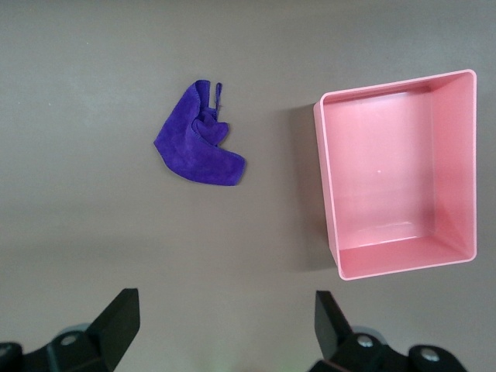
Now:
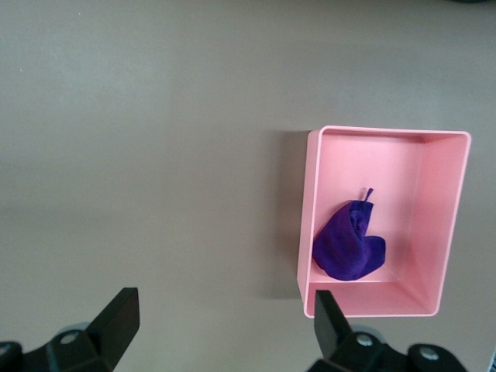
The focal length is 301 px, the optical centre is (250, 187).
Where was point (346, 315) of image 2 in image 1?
[382, 273]
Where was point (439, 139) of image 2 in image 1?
[445, 84]
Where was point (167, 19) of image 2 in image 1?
[162, 29]
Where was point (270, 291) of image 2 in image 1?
[306, 264]
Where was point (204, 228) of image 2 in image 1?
[232, 214]
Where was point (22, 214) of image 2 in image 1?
[73, 229]
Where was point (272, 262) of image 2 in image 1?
[302, 236]
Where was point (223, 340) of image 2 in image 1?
[270, 317]
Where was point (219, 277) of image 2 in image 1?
[255, 258]
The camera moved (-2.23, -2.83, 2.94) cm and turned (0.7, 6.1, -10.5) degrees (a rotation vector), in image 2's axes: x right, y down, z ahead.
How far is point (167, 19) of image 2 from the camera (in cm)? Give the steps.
Same point in image 1: (162, 29)
Lens distortion: small
With the camera's turn undone = (162, 29) rotated by (-0.7, -6.1, 10.5) degrees = (158, 12)
Disparity in x = 158 - 167 = -9 px, too small to triangulate
Depth by eye ≈ 49.0 cm
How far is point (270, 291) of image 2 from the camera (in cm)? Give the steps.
Same point in image 1: (306, 264)
Lens distortion: small
With the camera's turn undone = (306, 264) rotated by (-0.7, -6.1, 10.5) degrees = (259, 273)
Disparity in y = 273 - 291 = -18 px
Pixels from centre = 273 - 187 = 86 px
Depth = (focal length · move down - pixels from centre · move ahead) / disparity = (301 · (-2.83) - 86 · 2.94) / (-18) = (-851.83 - 252.84) / (-18) = -1104.67 / (-18) = 61.4 cm
